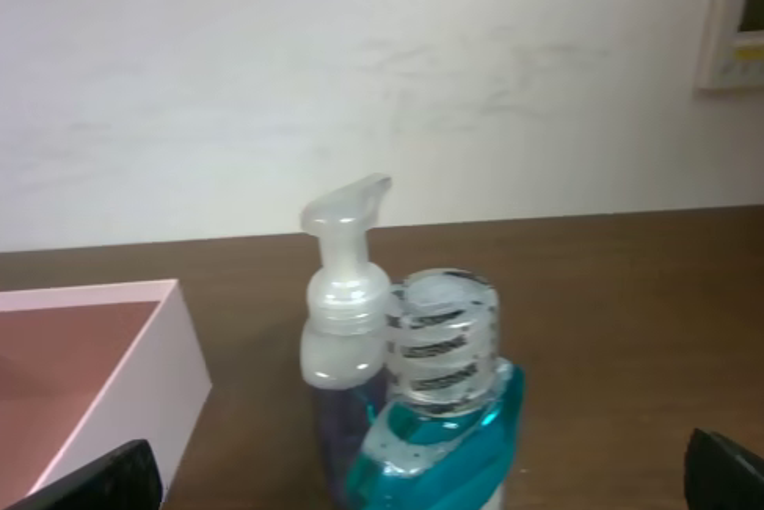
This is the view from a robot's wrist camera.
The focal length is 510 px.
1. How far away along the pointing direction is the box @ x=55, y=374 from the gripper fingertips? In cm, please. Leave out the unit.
23.5
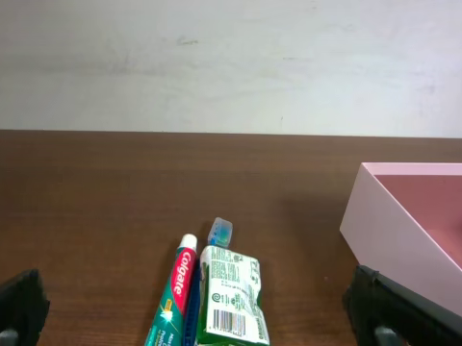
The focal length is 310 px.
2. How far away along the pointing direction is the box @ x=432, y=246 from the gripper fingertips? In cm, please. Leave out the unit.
11.1
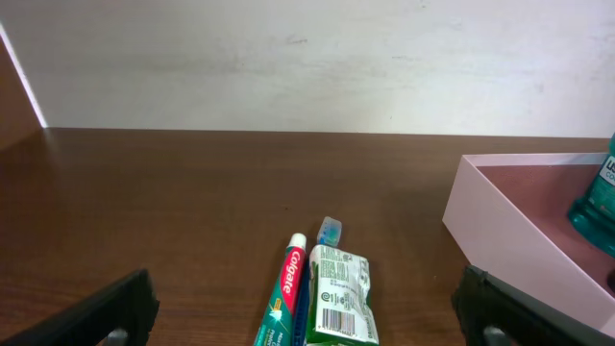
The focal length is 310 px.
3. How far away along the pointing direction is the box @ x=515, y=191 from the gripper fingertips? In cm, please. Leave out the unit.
25.1
